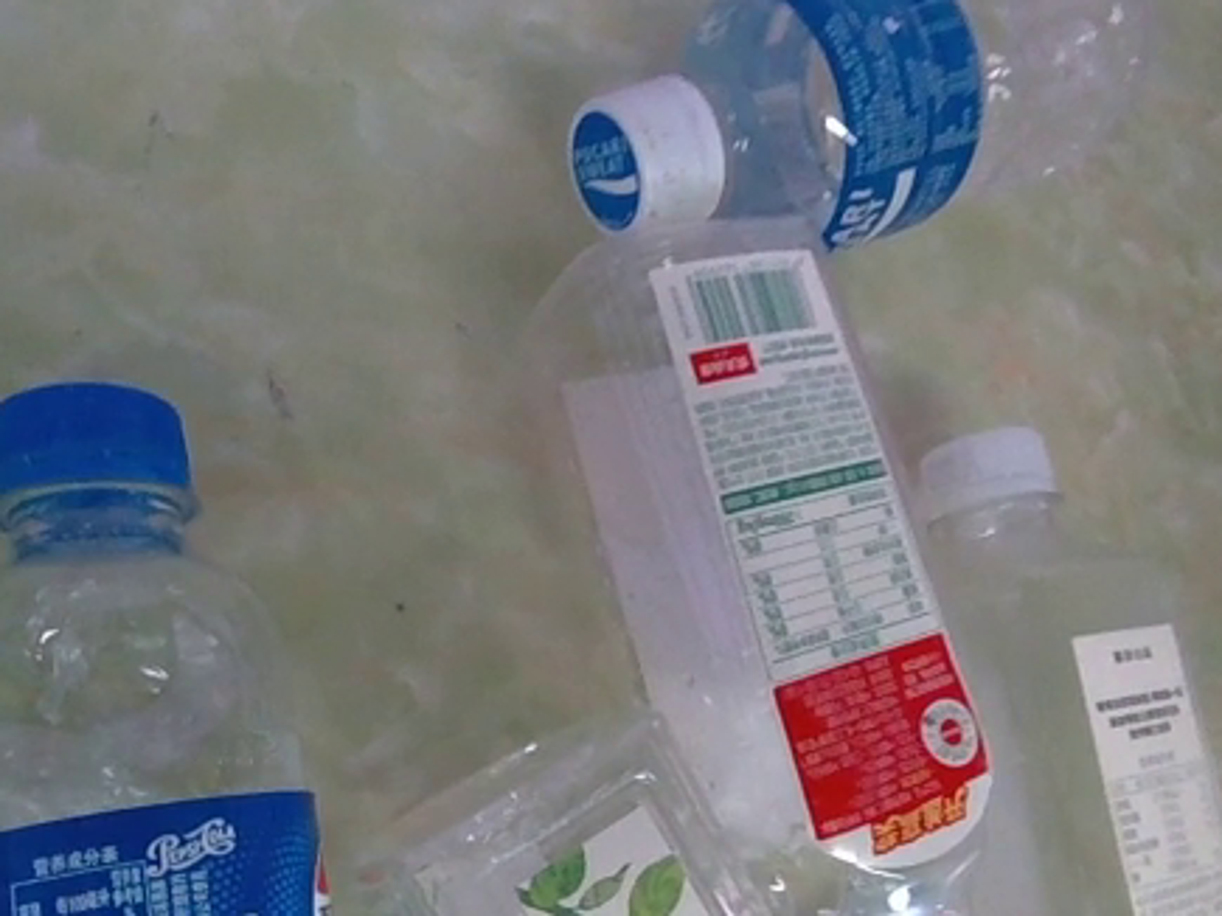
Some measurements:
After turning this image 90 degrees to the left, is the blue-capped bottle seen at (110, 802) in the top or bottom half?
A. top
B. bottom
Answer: B
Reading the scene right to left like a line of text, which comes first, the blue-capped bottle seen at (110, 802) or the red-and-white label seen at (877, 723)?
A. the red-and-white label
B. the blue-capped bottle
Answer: A
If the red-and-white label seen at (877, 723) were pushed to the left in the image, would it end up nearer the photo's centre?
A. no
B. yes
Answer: B
